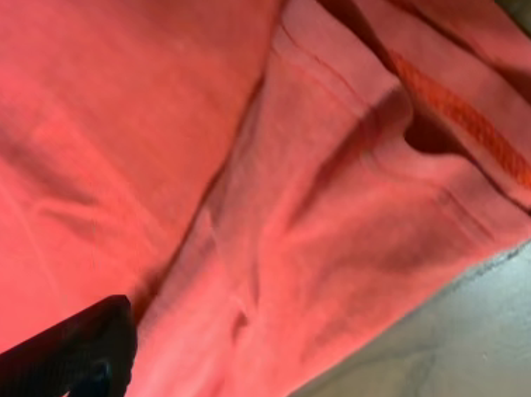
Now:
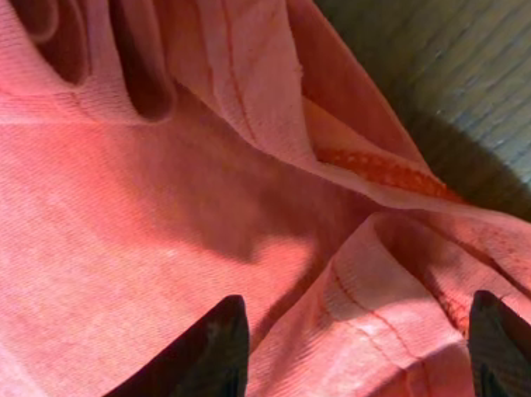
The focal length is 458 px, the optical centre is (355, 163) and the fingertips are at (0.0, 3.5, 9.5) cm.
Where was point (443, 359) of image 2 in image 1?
[390, 112]
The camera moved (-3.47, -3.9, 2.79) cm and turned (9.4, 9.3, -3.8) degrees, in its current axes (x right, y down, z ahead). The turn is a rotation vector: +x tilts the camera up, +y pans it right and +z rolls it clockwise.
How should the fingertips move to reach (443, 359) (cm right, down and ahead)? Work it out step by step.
In image 1: (390, 112)
Lens distortion: small
Corrected for the turn = (390, 112) rotated by (-9.4, -9.3, 3.8) degrees = (316, 187)
Parallax in y = 187 - 359 = -172 px
Pixels from centre = 187 - 163 = 24 px
Depth = (focal length × move down - pixels from centre × move ahead) / parallax = (458 × (-3.9) - 24 × 2.79) / (-172) = (-1786.2 - 66.96) / (-172) = -1853.16 / (-172) = 10.8 cm
Right of the camera = (x - centre x) × depth / focal length = (443 - 355) × 10.8 / 458 = 2.1 cm
Down from the camera = (y - centre y) × depth / focal length = (359 - 163) × 10.8 / 458 = 4.6 cm
From the fingertips = (right, down, depth) - fingertips = (2.1, 4.6, 10.8) - (0.0, 3.5, 9.5) = (2.1, 1.1, 1.3) cm
Would closing now pinch that exact spot? maybe
